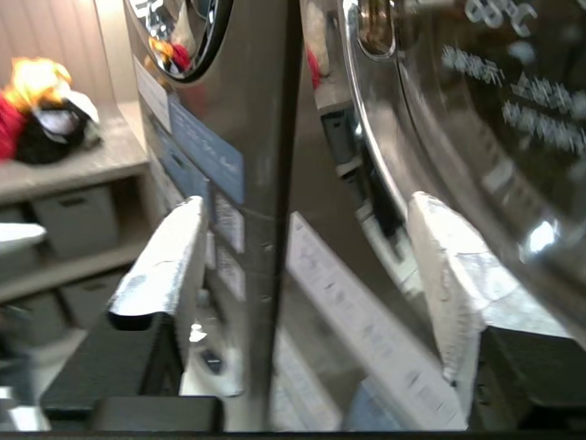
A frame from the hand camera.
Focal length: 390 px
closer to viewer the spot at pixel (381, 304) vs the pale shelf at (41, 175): The spot at pixel (381, 304)
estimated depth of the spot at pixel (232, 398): 1053mm
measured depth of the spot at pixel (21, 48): 1262mm
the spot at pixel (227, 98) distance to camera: 566mm
